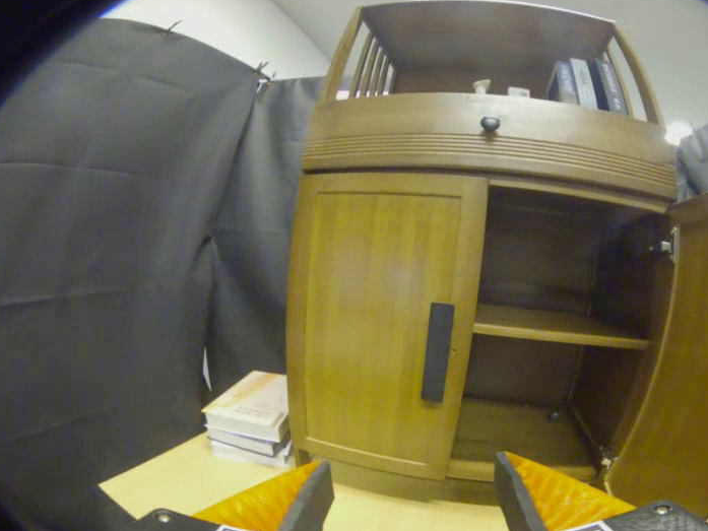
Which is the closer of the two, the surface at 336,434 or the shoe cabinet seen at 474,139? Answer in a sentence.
Of the surface at 336,434 and the shoe cabinet seen at 474,139, nearest the camera position is the shoe cabinet seen at 474,139.
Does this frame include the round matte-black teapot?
No
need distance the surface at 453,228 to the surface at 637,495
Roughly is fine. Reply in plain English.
Straight-line distance, the surface at 453,228 to the surface at 637,495: 52 centimeters.
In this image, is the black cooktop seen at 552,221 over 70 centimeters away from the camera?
I don't see any black cooktop in this image.
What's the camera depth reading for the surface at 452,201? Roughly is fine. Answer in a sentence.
From where the picture was taken, the surface at 452,201 is about 43 centimeters away.
